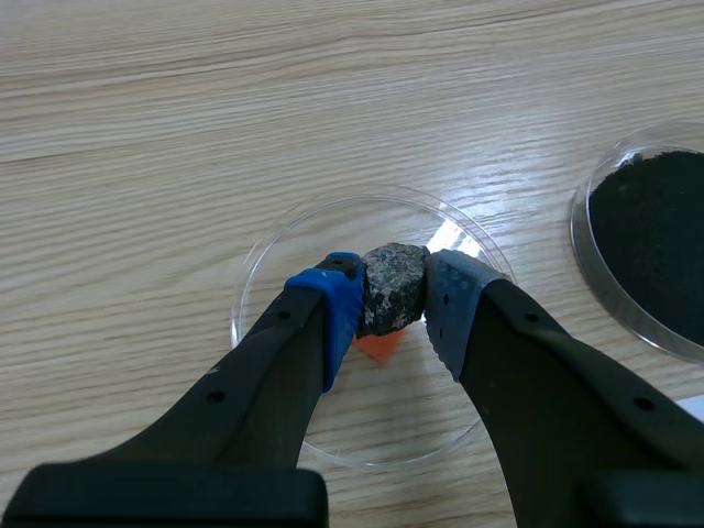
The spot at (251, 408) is 59 millimeters above the tabletop.
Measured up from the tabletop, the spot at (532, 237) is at 0 millimeters.
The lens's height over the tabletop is 136 millimeters.
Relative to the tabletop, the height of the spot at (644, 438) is 67 millimeters.
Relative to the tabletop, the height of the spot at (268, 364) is 52 millimeters.
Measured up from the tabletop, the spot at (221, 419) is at 61 millimeters.
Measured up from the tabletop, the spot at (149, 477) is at 81 millimeters.
